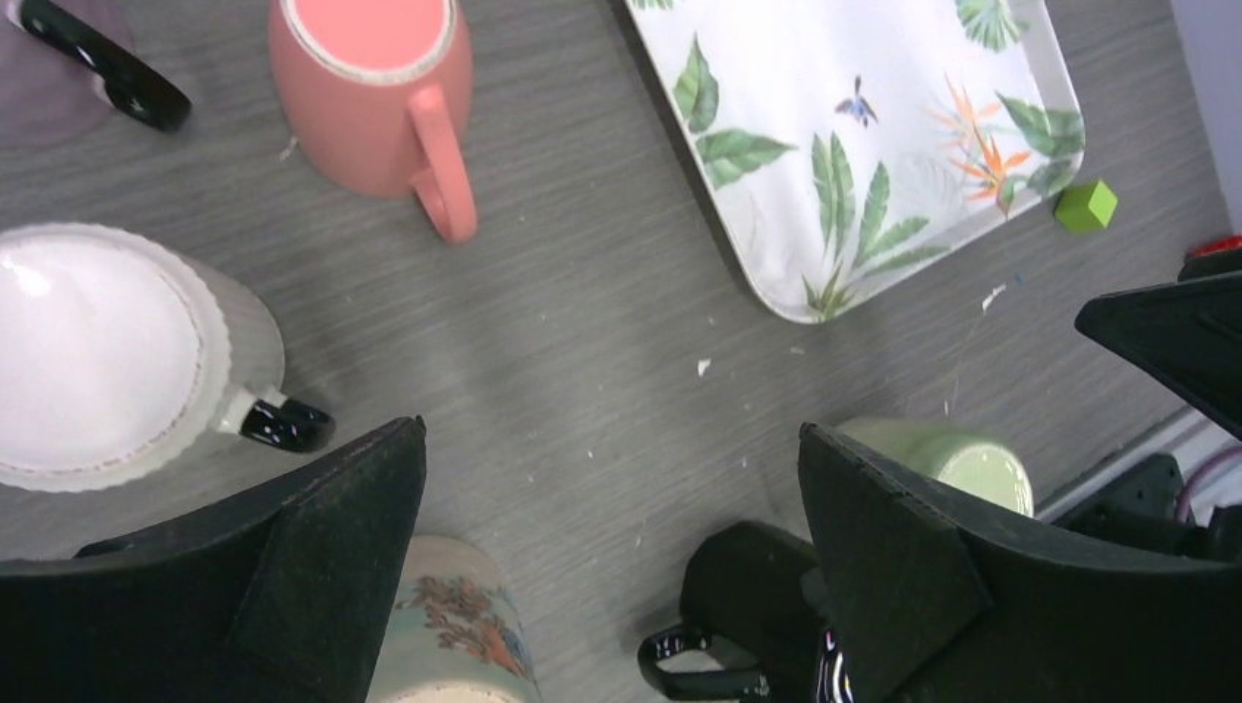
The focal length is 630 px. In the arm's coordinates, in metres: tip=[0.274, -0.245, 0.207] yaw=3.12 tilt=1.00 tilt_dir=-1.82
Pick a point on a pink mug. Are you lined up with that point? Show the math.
Pink mug: pixel (372, 66)
Going straight down, the gripper lands at: (490, 420)
Offset right in the image ≈ -0.060 m
Offset up in the image ≈ 0.124 m
Image right, in the arm's axes = (cos(yaw), sin(yaw)) = (cos(3.12), sin(3.12)) = (-1.000, 0.022)
Image up, in the arm's axes = (-sin(yaw), cos(yaw)) = (-0.022, -1.000)
Move = offset right × image right + offset up × image up = -0.060 × (-1.000, 0.022) + 0.124 × (-0.022, -1.000) = (0.057, -0.125) m
Target = tip + move = (0.274, -0.245) + (0.057, -0.125) = (0.331, -0.370) m
Length of the move = √(0.057² + (-0.125)²) = 0.137 m
Lined up (within 0.02 m)? 0.137 ≥ 0.02, so no
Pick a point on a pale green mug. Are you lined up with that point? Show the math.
Pale green mug: pixel (946, 453)
Going straight down, the gripper lands at: (490, 420)
Offset right in the image ≈ 0.214 m
Offset up in the image ≈ -0.015 m
Image right, in the arm's axes = (cos(yaw), sin(yaw)) = (cos(3.12), sin(3.12)) = (-1.000, 0.022)
Image up, in the arm's axes = (-sin(yaw), cos(yaw)) = (-0.022, -1.000)
Move = offset right × image right + offset up × image up = 0.214 × (-1.000, 0.022) + (-0.015) × (-0.022, -1.000) = (-0.214, 0.020) m
Target = tip + move = (0.274, -0.245) + (-0.214, 0.020) = (0.060, -0.225) m
Length of the move = √((-0.214)² + 0.020²) = 0.215 m
Lined up (within 0.02 m)? 0.215 ≥ 0.02, so no
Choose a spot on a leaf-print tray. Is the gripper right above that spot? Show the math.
Leaf-print tray: pixel (882, 120)
Going straight down, the gripper lands at: (490, 420)
Offset right in the image ≈ 0.245 m
Offset up in the image ≈ 0.195 m
Image right, in the arm's axes = (cos(yaw), sin(yaw)) = (cos(3.12), sin(3.12)) = (-1.000, 0.022)
Image up, in the arm's axes = (-sin(yaw), cos(yaw)) = (-0.022, -1.000)
Move = offset right × image right + offset up × image up = 0.245 × (-1.000, 0.022) + 0.195 × (-0.022, -1.000) = (-0.249, -0.190) m
Target = tip + move = (0.274, -0.245) + (-0.249, -0.190) = (0.025, -0.435) m
Length of the move = √((-0.249)² + (-0.190)²) = 0.313 m
Lined up (within 0.02 m)? 0.313 ≥ 0.02, so no
